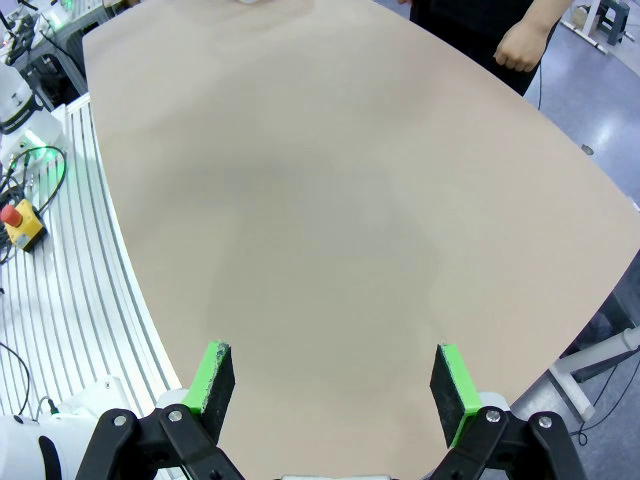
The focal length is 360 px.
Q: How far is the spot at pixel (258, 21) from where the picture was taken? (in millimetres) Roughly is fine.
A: 617 millimeters
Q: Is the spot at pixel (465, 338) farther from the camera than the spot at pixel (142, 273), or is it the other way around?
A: the spot at pixel (142, 273)
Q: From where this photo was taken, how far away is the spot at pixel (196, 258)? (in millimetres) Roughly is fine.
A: 387 millimeters
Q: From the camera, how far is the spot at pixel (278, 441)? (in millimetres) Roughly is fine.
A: 297 millimeters
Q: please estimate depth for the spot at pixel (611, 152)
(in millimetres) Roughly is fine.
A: 1500 millimeters
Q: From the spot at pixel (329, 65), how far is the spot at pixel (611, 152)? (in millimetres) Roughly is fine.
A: 1895 millimeters
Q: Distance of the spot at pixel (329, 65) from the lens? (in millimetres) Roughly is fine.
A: 524 millimeters
